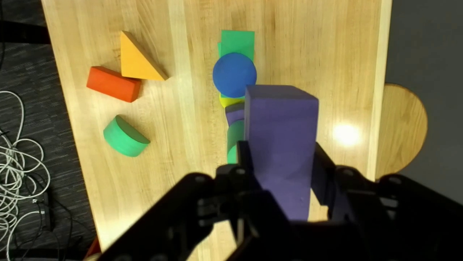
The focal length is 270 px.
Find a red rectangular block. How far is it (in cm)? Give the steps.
Position in the image: (113, 84)
Endpoints: (109, 96), (117, 72)
Apparent span = sqrt((117 - 109)**2 + (96 - 72)**2) = 25 px
Physical span ~ 4.3 cm
Distance from the camera = focal length * physical span / apparent span = 270 * 4.3 / 25 = 46.4 cm
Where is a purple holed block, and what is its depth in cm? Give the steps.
Position in the image: (282, 145)
Endpoints: (249, 149), (314, 154)
Apparent span = sqrt((314 - 249)**2 + (154 - 149)**2) = 65 px
Physical span ~ 3.8 cm
Distance from the camera = focal length * physical span / apparent span = 270 * 3.8 / 65 = 15.8 cm
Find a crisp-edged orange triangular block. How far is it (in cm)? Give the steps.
Position in the image: (137, 62)
Endpoints: (121, 75), (146, 52)
Apparent span = sqrt((146 - 121)**2 + (75 - 52)**2) = 34 px
Physical span ~ 5.6 cm
Distance from the camera = focal length * physical span / apparent span = 270 * 5.6 / 34 = 44.5 cm
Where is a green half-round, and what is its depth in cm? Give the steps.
Position in the image: (124, 139)
Endpoints: (107, 124), (141, 152)
Apparent span = sqrt((141 - 107)**2 + (152 - 124)**2) = 44 px
Physical span ~ 7.7 cm
Distance from the camera = focal length * physical span / apparent span = 270 * 7.7 / 44 = 47.2 cm
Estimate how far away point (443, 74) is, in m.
1.34
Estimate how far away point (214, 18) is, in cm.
46.5
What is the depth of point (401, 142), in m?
0.90
